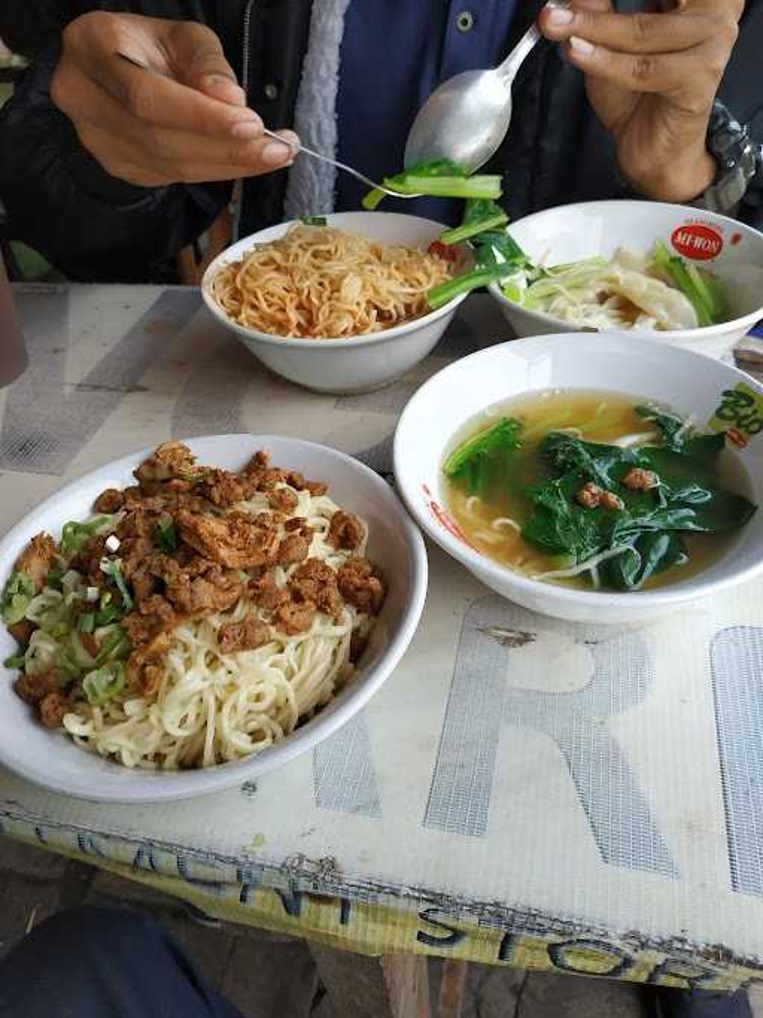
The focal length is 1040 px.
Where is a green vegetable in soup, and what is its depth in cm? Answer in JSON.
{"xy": [601, 494], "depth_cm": 46.1}
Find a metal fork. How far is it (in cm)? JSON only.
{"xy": [298, 146], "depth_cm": 52.8}
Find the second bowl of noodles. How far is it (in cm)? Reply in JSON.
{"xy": [333, 298], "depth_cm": 54.2}
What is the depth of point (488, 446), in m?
0.493
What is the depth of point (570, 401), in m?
0.510
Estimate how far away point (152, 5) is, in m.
0.706
